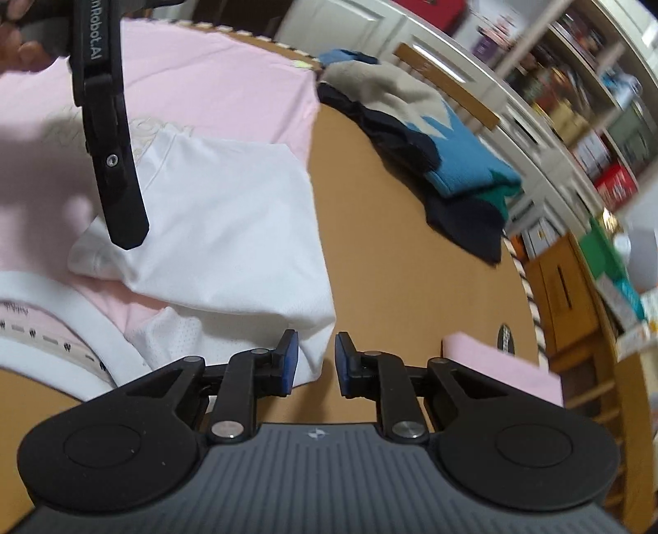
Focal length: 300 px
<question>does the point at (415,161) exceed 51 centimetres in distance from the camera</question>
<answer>nope</answer>
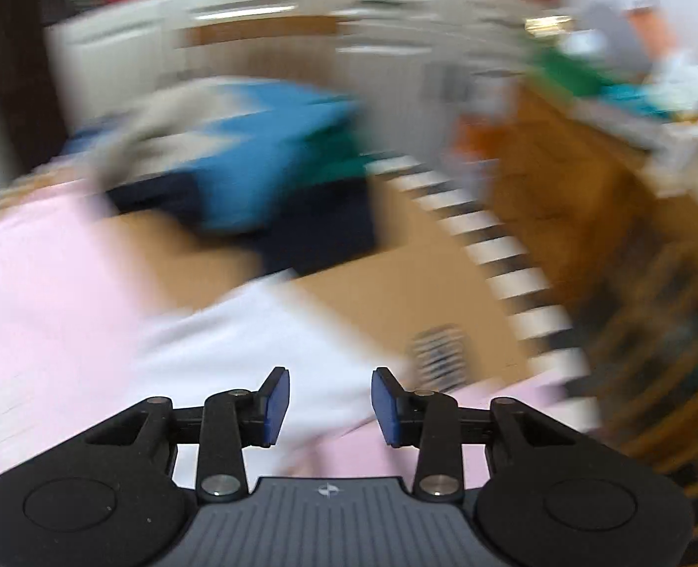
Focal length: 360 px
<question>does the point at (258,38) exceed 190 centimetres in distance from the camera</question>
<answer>nope</answer>
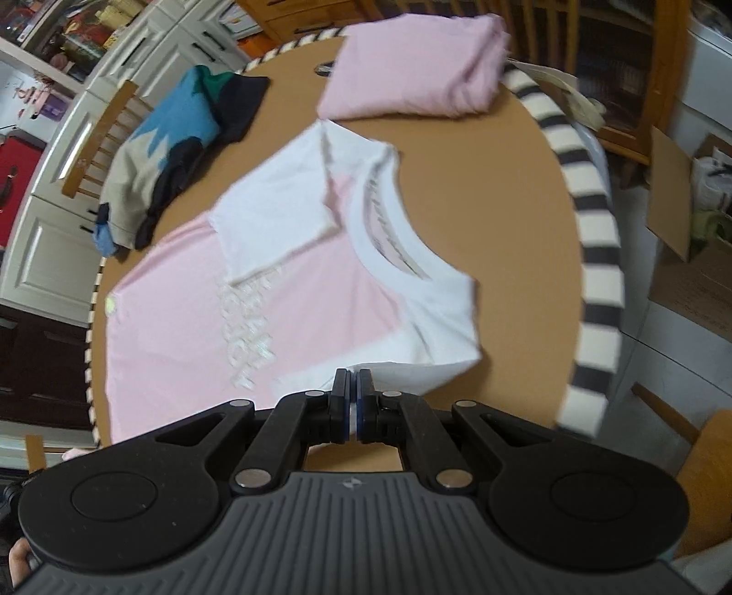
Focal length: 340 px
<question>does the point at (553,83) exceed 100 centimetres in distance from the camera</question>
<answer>nope</answer>
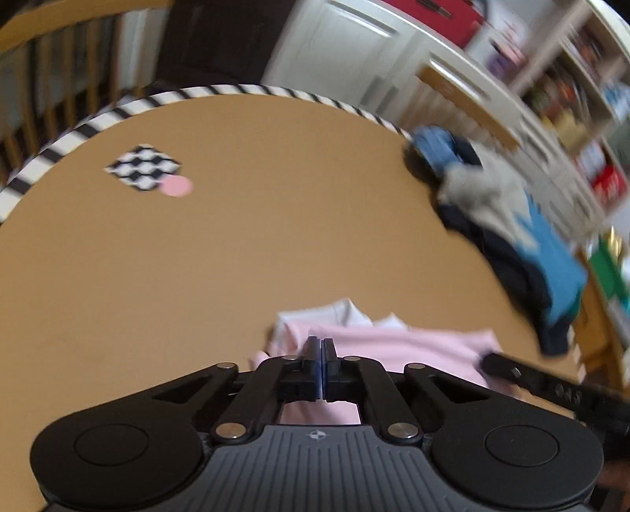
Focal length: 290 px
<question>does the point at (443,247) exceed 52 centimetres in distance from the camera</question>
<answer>nope</answer>
